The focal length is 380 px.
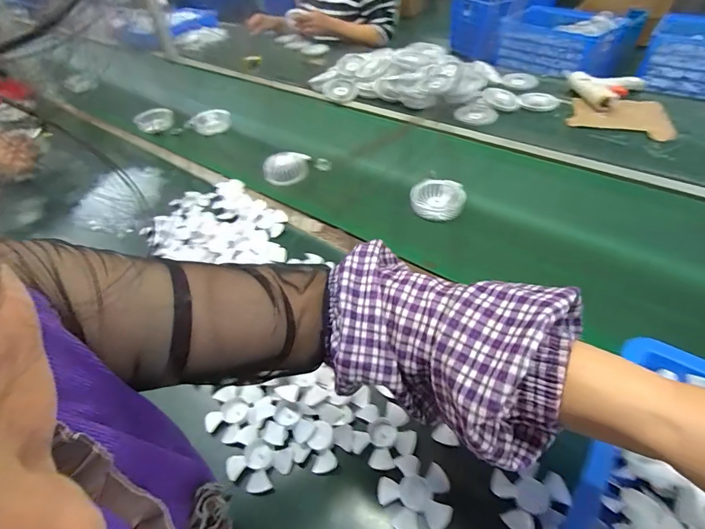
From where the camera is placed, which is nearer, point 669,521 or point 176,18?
point 669,521

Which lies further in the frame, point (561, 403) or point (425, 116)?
point (425, 116)

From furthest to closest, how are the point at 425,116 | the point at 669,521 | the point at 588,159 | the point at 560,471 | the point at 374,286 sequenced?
the point at 425,116 > the point at 588,159 > the point at 560,471 > the point at 669,521 > the point at 374,286

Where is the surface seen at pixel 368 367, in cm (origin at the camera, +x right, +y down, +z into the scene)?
(1.0, 6.8, 25.3)

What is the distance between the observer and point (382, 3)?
149.1 cm

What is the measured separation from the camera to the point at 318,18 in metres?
1.553

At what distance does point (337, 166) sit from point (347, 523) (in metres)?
0.670

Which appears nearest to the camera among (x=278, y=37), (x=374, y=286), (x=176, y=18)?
(x=374, y=286)

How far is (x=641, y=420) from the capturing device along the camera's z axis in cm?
17.7

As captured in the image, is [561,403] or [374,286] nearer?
[561,403]

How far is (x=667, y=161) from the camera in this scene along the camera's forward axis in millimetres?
783

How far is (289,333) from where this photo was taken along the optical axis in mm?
260

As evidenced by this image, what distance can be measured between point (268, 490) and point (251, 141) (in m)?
0.844

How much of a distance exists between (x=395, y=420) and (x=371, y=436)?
33 mm

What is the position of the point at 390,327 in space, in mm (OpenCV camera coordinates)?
(25, 42, 255)

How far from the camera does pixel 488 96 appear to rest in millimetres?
1002

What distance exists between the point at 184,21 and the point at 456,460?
7.388ft

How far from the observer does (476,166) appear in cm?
83.4

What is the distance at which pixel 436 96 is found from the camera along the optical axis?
1007 millimetres

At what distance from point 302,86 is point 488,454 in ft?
3.932

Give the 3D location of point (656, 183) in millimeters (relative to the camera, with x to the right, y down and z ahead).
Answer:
(578, -153, 732)

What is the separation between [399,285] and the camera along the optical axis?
25.9cm

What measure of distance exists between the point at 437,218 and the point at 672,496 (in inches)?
18.75
